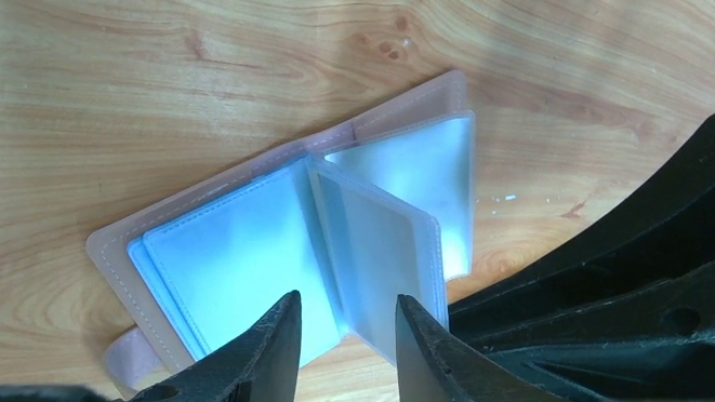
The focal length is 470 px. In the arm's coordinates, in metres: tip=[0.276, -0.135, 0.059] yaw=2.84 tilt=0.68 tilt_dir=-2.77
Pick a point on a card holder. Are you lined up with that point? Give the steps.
Card holder: pixel (227, 244)
Where the gripper would land, going straight down: (288, 249)
Gap right in the picture ≈ -0.024 m
Gap up in the picture ≈ 0.008 m
Picture right, in the arm's axes = (cos(yaw), sin(yaw)) = (cos(2.84), sin(2.84)) = (-0.955, 0.297)
Picture up, in the arm's axes = (-sin(yaw), cos(yaw)) = (-0.297, -0.955)
Move = gap right * picture right + gap up * picture up = -0.024 * (-0.955, 0.297) + 0.008 * (-0.297, -0.955) = (0.021, -0.015) m
Target = tip + move = (0.276, -0.135) + (0.021, -0.015) = (0.297, -0.150) m
Distance to move = sqrt(0.021^2 + (-0.015)^2) = 0.026 m
Lined up (within 0.02 m)? 0.026 >= 0.02, so no
